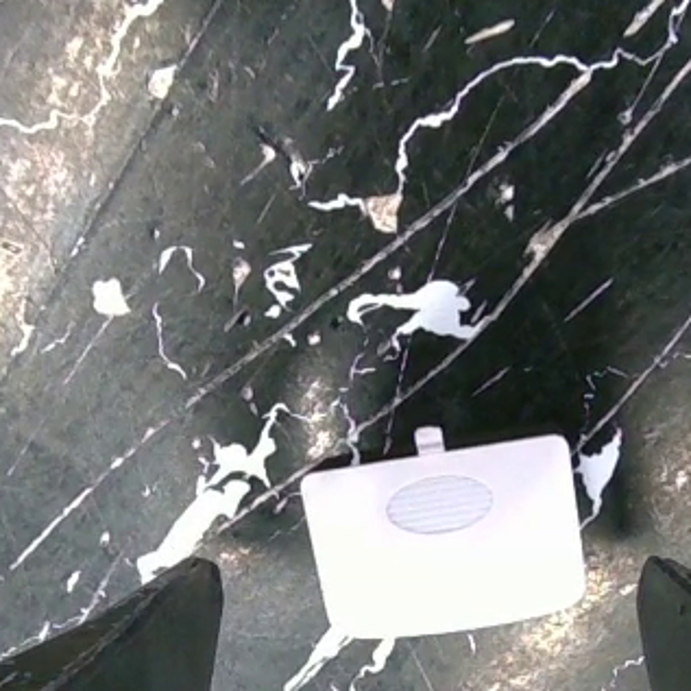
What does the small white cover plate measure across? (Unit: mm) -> 49 mm
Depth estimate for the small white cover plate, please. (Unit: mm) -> 160 mm
